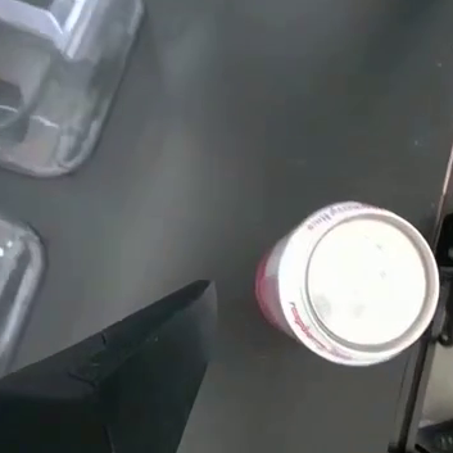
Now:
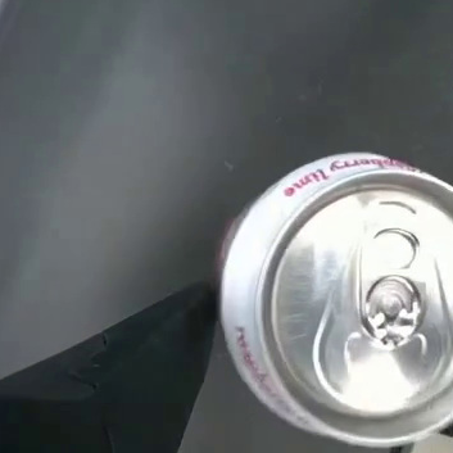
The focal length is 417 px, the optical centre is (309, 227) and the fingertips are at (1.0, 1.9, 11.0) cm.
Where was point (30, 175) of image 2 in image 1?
[119, 238]
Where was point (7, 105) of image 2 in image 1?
[103, 194]
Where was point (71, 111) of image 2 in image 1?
[144, 191]
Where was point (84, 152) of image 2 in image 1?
[153, 217]
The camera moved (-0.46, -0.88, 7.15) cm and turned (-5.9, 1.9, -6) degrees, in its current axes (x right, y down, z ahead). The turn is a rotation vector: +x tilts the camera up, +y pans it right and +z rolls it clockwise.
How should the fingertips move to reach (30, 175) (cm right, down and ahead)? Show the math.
Same point in image 1: (119, 238)
Lens distortion: small
With the camera's turn undone = (119, 238) rotated by (5.9, -1.9, 6) degrees = (103, 174)
Parallax in x = 103 - 30 = 73 px
Pixels from centre = 103 - 309 = -206 px
Depth = (focal length * move right - pixels from centre * move ahead) / parallax = (417 * (-0.46) - (-206) * 7.15) / 73 = (-191.82 - (-1472.9)) / 73 = 1281.08 / 73 = 17.5 cm
Right of the camera ~ -11.9 cm
Down from the camera ~ -2.2 cm
Offset = (right, down, depth) - fingertips = (-11.9, -2.2, 17.5) - (1.0, 1.9, 11.0) = (-12.9, -4.1, 6.5) cm
Is that point where the fingertips would close? no
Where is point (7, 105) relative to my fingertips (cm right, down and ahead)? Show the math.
Same point in image 1: (103, 194)
Lens distortion: small
With the camera's turn undone = (103, 194) rotated by (5.9, -1.9, 6) degrees = (89, 126)
Parallax in x = 89 - 7 = 82 px
Pixels from centre = 89 - 309 = -220 px
Depth = (focal length * move right - pixels from centre * move ahead) / parallax = (417 * (-0.46) - (-220) * 7.15) / 82 = (-191.82 - (-1573)) / 82 = 1381.18 / 82 = 16.8 cm
Right of the camera ~ -12.4 cm
Down from the camera ~ -5.0 cm
Offset = (right, down, depth) - fingertips = (-12.4, -5.0, 16.8) - (1.0, 1.9, 11.0) = (-13.4, -6.9, 5.8) cm
Is that point where the fingertips would close? no
